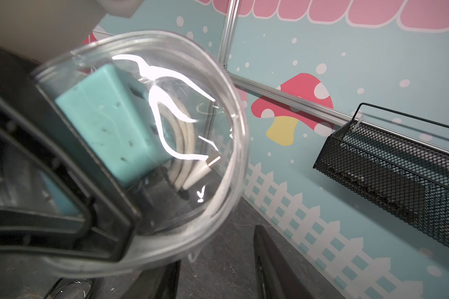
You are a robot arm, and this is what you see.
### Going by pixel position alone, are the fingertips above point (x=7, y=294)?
Yes.

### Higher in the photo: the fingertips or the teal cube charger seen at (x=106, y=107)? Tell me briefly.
In the photo, the teal cube charger seen at (x=106, y=107) appears higher than the fingertips.

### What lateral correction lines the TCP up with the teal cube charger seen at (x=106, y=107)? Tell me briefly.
39 mm to the left to line up with the teal cube charger seen at (x=106, y=107).

